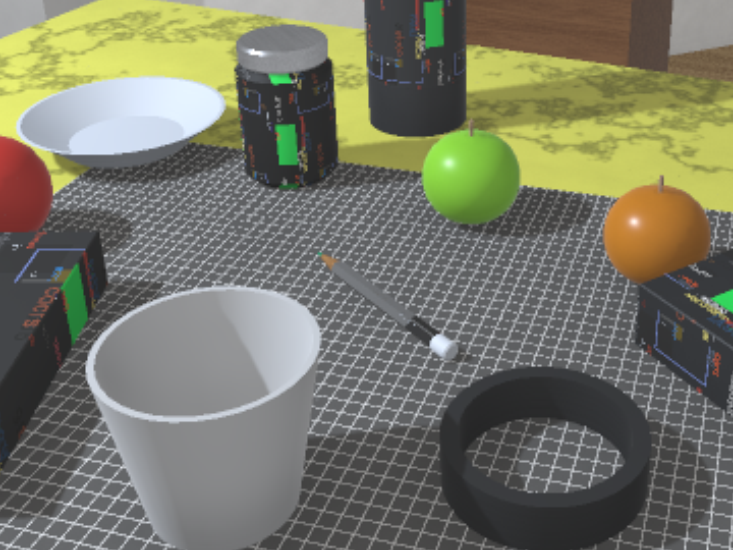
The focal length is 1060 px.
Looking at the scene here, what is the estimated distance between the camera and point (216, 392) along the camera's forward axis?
49.3 centimetres

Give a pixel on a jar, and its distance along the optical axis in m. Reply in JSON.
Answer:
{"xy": [286, 104], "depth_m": 0.690}

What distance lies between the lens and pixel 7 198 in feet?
2.084

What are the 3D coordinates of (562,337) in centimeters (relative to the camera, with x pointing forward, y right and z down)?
(56.4, 10.5, 3.3)

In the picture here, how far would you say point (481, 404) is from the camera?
49.4cm

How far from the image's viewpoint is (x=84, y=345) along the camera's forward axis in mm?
584

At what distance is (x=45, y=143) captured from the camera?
2.548 feet

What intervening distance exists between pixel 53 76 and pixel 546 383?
602 mm

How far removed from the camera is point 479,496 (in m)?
0.440

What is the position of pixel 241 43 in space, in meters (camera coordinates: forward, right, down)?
(0.692, -0.082, -0.151)

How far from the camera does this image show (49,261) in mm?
589

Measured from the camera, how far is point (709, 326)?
1.637ft
